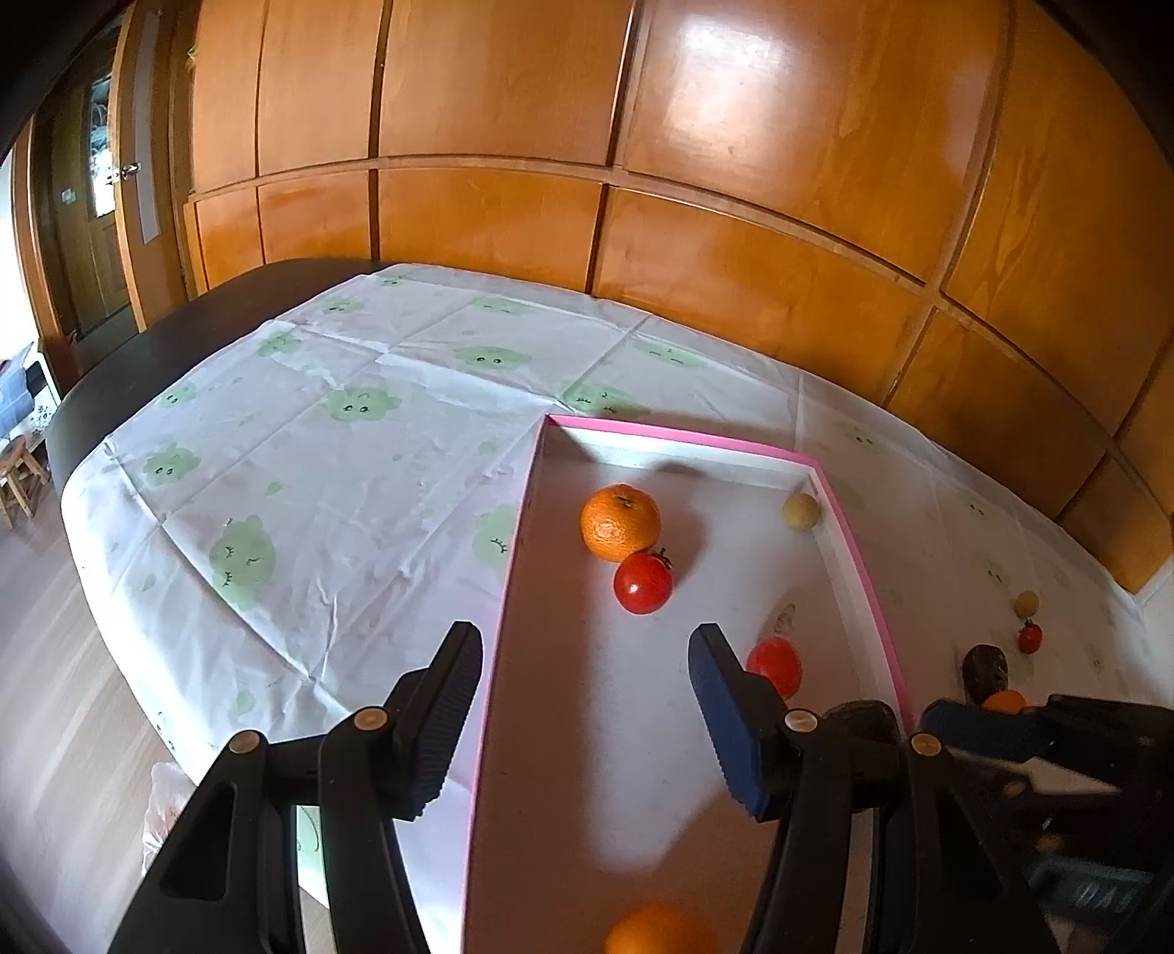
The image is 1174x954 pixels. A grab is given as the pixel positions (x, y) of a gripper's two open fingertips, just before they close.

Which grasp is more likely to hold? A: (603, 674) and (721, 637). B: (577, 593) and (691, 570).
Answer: B

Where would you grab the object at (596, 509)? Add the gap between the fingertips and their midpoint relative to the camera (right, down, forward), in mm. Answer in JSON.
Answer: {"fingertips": [[577, 578], [675, 547]], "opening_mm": 56, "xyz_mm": [23, 24, 221]}

